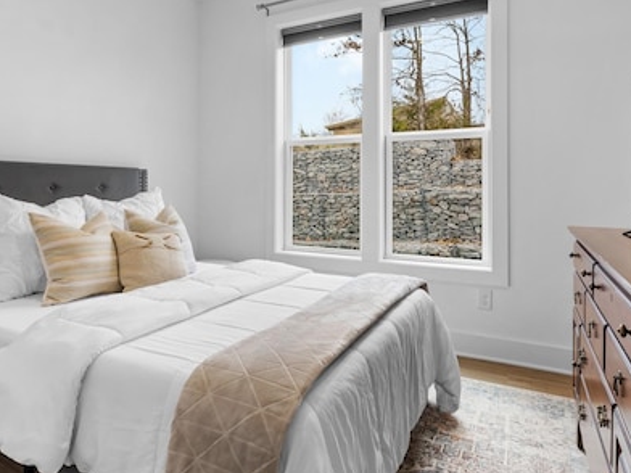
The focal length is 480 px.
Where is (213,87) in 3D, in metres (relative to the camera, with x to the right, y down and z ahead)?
(-0.87, -1.27, 3.99)

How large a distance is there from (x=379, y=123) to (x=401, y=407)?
2.14m

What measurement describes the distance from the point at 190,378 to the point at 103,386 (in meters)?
0.31

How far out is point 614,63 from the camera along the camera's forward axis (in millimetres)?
2799

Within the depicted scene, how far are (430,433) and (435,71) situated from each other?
2.32m

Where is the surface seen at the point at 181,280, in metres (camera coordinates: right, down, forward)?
(-0.67, 0.22, 2.37)

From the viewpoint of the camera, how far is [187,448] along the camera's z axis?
3.95 feet

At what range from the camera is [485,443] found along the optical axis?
2.21 metres

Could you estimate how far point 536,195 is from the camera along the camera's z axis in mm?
3031

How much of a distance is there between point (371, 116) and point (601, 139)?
1.39 m

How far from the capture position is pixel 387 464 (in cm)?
162

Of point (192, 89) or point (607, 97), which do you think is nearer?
point (607, 97)

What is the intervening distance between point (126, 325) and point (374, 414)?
0.87m

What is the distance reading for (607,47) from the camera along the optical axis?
110 inches

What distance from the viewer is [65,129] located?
2940 millimetres

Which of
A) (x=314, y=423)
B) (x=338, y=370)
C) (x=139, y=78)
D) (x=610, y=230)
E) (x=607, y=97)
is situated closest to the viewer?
(x=314, y=423)

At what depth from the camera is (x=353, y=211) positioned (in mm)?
3671

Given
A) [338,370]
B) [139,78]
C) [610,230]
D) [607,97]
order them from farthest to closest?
[139,78] → [607,97] → [610,230] → [338,370]

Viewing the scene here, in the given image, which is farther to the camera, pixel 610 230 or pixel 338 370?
pixel 610 230

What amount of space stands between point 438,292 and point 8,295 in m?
2.53

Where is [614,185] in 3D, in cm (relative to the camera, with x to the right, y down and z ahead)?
(167, -30, 286)

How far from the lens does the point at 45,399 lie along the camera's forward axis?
56.3 inches

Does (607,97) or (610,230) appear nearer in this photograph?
(610,230)
